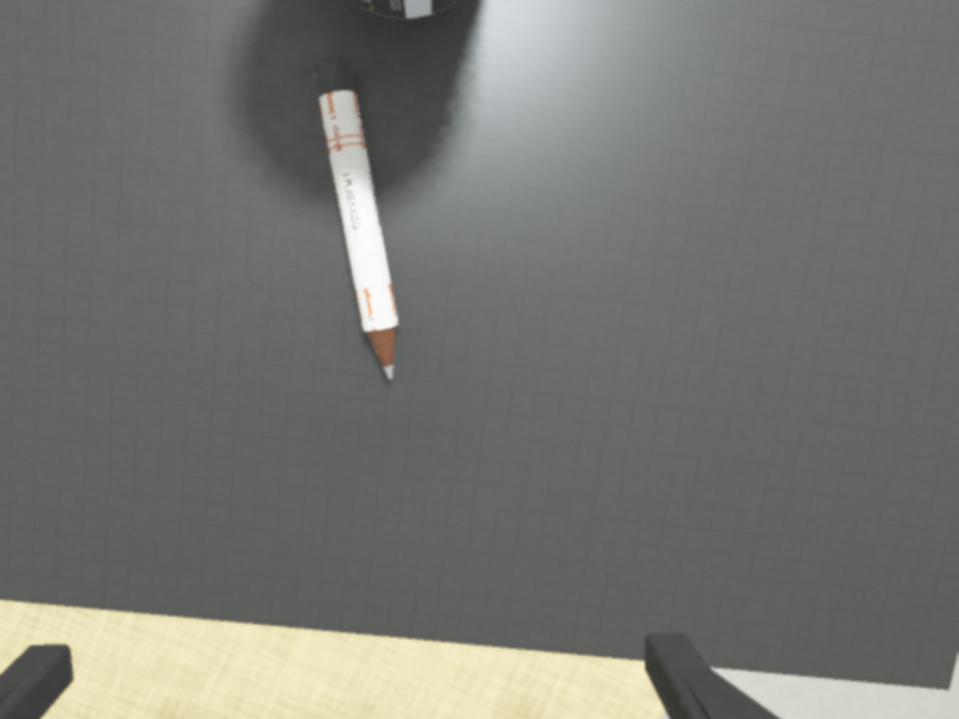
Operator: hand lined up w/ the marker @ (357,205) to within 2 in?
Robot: Nope.
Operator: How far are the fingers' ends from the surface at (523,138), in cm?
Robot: 17.5 cm.
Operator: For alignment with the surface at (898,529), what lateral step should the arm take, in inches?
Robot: Close to 7.8 in to the right.
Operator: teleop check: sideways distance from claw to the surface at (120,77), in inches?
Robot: Something like 3.9 in to the left.
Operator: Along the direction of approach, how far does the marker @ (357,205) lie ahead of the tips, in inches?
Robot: Close to 4.4 in.
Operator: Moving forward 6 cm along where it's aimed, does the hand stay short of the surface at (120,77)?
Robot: Yep.
